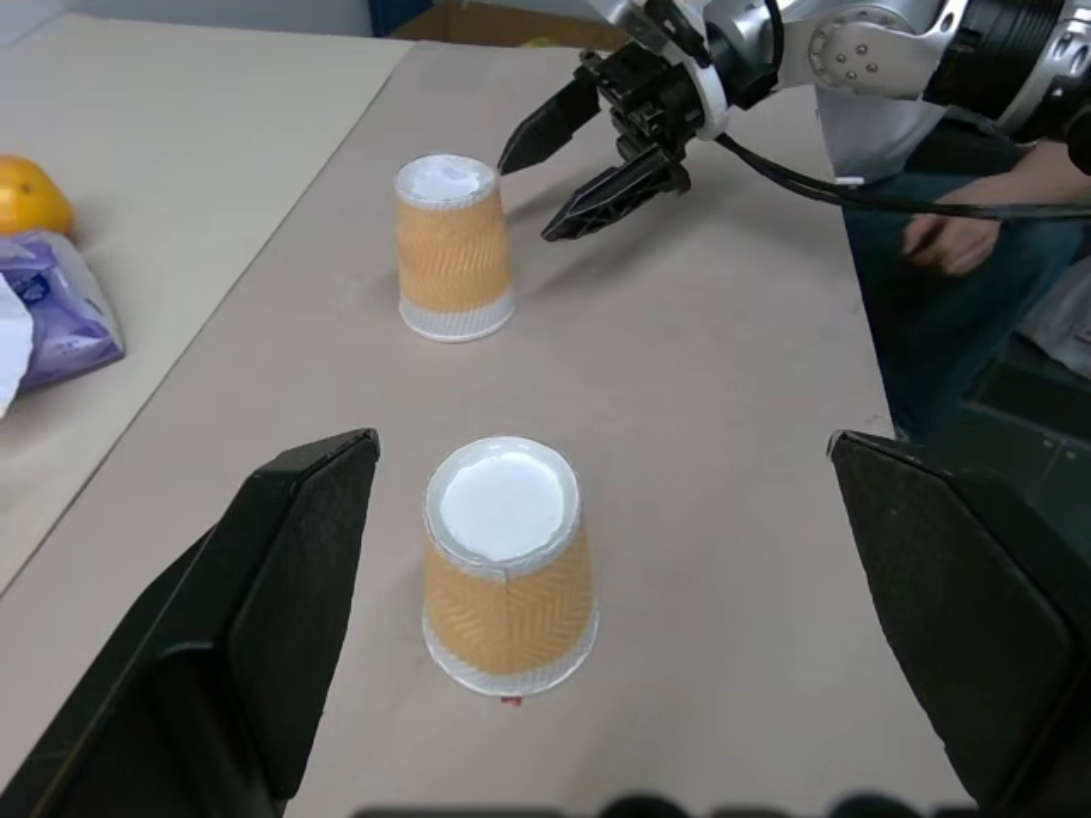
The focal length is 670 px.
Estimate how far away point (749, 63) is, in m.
0.373
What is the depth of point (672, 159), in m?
0.377
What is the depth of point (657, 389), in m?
0.357
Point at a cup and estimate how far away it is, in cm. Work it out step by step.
Location: (452, 230)
Edge pixels: (452, 156), (458, 342)
Apparent size = √((458 − 452)² + (342 − 156)²) = 186 px
Physical size ≈ 10.0 cm
Depth = focal length × physical size ÷ apparent size = 670 × 10.0 ÷ 186 = 36.0 cm
